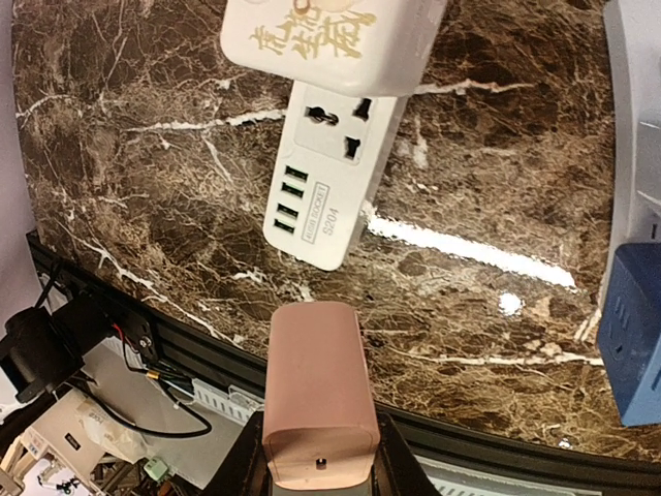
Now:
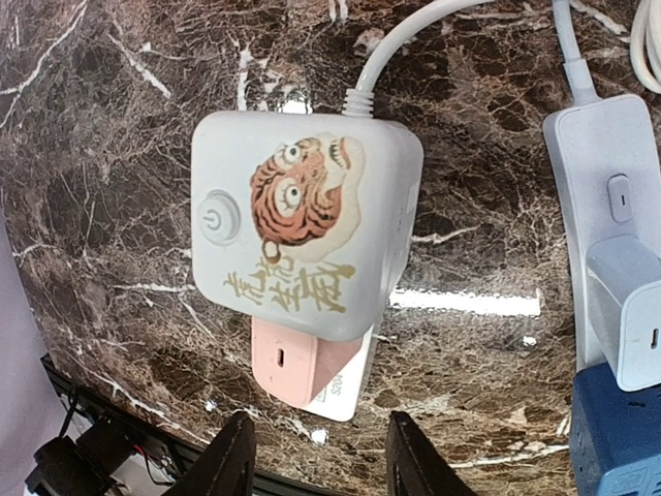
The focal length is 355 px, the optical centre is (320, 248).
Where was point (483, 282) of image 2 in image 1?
[533, 141]
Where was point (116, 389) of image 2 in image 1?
[104, 257]
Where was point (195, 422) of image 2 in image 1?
[187, 292]
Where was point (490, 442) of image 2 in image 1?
[507, 335]
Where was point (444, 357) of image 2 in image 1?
[482, 218]
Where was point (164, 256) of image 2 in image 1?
[196, 89]
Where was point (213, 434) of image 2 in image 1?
[204, 307]
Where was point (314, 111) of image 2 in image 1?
out of view
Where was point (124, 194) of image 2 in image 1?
[164, 26]
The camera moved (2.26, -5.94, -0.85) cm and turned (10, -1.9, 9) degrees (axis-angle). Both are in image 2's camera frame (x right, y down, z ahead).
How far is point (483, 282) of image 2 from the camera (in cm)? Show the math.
Same point in image 1: (533, 141)
Lens distortion: too large to triangulate
Estimated depth ≈ 16.1 cm
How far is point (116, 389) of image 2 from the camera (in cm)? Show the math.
Same point in image 1: (104, 257)
Lens distortion: too large to triangulate
Estimated depth ≈ 34.6 cm
